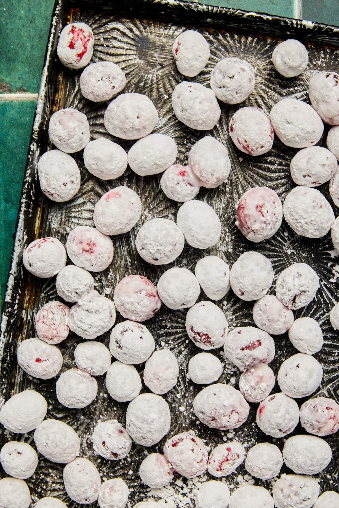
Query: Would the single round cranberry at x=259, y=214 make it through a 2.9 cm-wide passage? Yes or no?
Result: yes
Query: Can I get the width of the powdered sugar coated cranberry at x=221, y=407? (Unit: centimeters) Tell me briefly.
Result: 1.6 cm or so.
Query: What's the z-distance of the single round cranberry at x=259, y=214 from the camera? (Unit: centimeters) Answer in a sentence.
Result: Its depth is about 22.3 cm.
